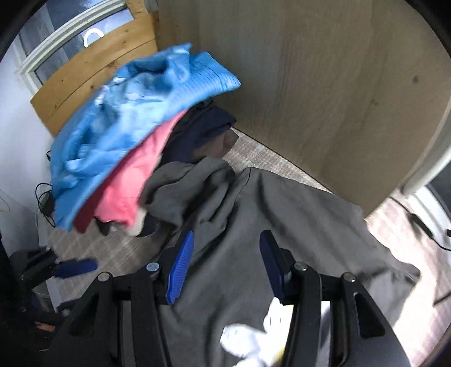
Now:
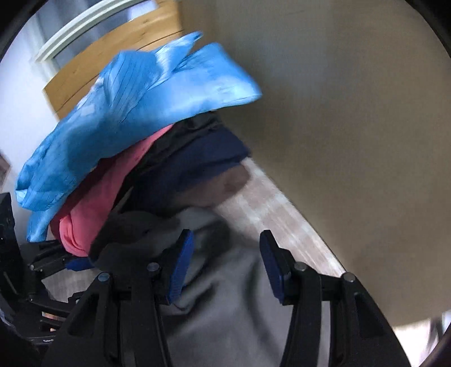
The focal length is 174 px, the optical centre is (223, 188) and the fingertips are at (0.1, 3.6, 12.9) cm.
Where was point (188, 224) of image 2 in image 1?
[209, 166]
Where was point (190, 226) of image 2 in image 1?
[212, 166]
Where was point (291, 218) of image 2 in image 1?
[270, 157]
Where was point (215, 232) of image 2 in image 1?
[228, 168]
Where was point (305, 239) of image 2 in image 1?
[283, 166]
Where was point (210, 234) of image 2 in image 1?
[226, 169]
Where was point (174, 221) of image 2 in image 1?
[200, 165]
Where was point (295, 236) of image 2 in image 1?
[276, 166]
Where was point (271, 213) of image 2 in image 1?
[256, 156]
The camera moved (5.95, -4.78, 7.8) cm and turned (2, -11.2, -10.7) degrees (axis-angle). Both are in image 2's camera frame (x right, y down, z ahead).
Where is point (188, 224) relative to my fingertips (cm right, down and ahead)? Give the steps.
In image 1: (209, 166)
Lens distortion: small
Corrected for the turn = (209, 166) rotated by (-2, 11.2, 10.7) degrees = (247, 173)
Disparity in x = 247 - 188 = 59 px
Pixels from centre = 247 - 223 = 24 px
Depth = (focal length × move right - pixels from centre × move ahead) / disparity = (174 × 5.95 - 24 × 7.8) / 59 = (1035.3 - 187.2) / 59 = 848.1 / 59 = 14.4 cm
Right of the camera = (x - centre x) × depth / focal length = (188 - 223) × 14.4 / 174 = -2.9 cm
Down from the camera = (y - centre y) × depth / focal length = (224 - 188) × 14.4 / 174 = 3.0 cm
Offset = (right, down, depth) - fingertips = (-2.9, 3.0, 14.4) - (0.1, 3.6, 12.9) = (-3.0, -0.6, 1.5) cm
Between the fingers? no
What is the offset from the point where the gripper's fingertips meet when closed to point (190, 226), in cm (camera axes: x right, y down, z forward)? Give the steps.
In image 1: (212, 166)
Lens distortion: small
Corrected for the turn = (212, 166) rotated by (-2, 11.2, 10.7) degrees = (250, 173)
Disparity in x = 250 - 190 = 60 px
Pixels from centre = 250 - 223 = 27 px
Depth = (focal length × move right - pixels from centre × move ahead) / disparity = (174 × 5.95 - 27 × 7.8) / 60 = (1035.3 - 210.6) / 60 = 824.7 / 60 = 13.7 cm
Right of the camera = (x - centre x) × depth / focal length = (190 - 223) × 13.7 / 174 = -2.6 cm
Down from the camera = (y - centre y) × depth / focal length = (226 - 188) × 13.7 / 174 = 3.0 cm
Offset = (right, down, depth) - fingertips = (-2.6, 3.0, 13.7) - (0.1, 3.6, 12.9) = (-2.7, -0.6, 0.8) cm
Between the fingers? maybe
